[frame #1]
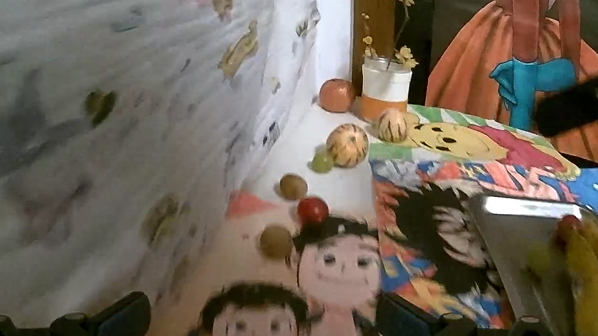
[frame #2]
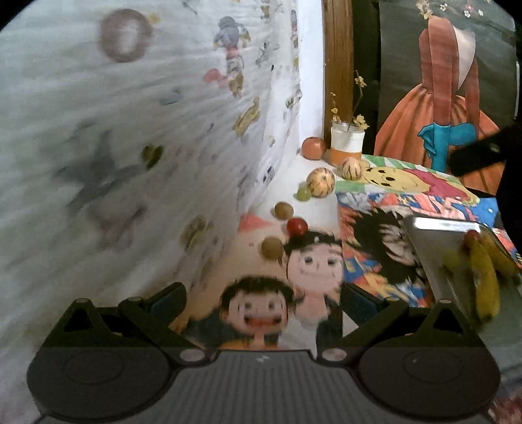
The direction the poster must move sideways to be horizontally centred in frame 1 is left.
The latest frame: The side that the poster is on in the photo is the right.
